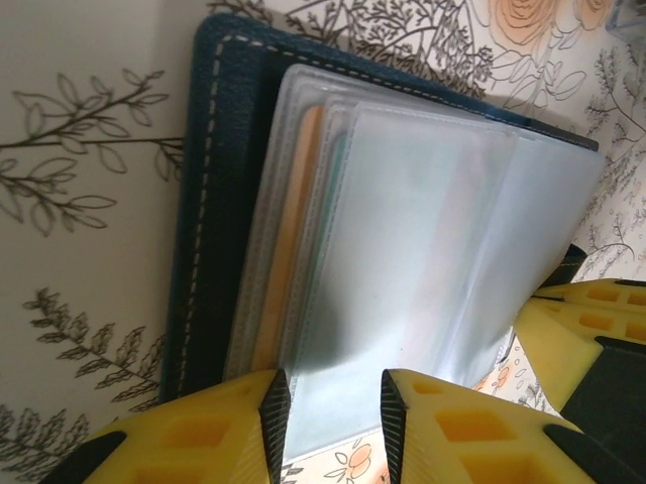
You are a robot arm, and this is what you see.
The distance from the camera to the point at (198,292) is 7.8 centimetres.
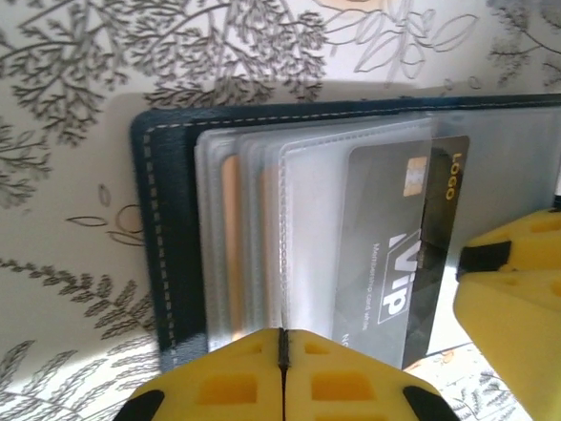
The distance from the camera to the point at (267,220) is 8.5 centimetres.
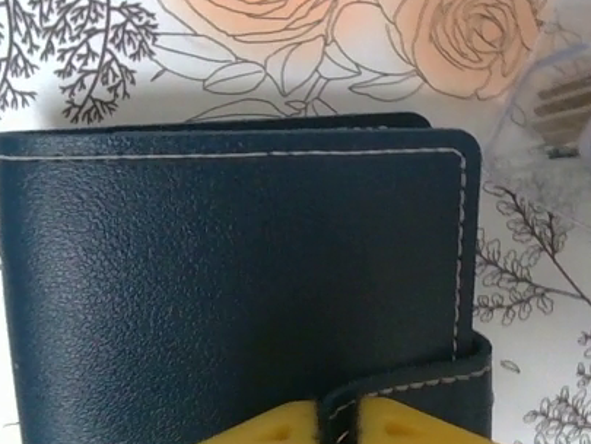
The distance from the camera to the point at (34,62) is 9.9 centimetres.
